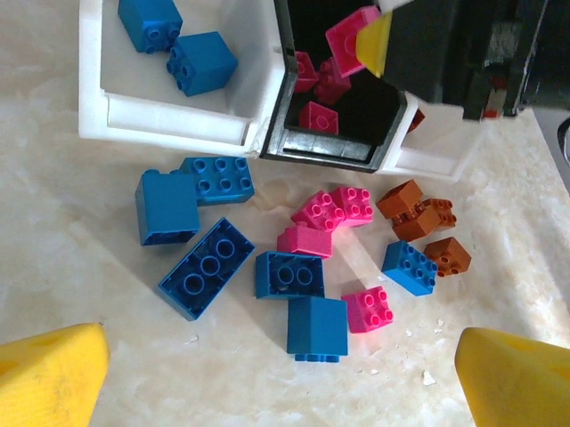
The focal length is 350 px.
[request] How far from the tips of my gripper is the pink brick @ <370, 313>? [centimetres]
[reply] Approx. 20.6 cm
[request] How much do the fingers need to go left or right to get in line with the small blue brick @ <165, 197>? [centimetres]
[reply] Left: 7.2 cm
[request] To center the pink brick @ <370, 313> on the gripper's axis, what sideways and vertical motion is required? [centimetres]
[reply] Right: 7.2 cm; down: 12.2 cm
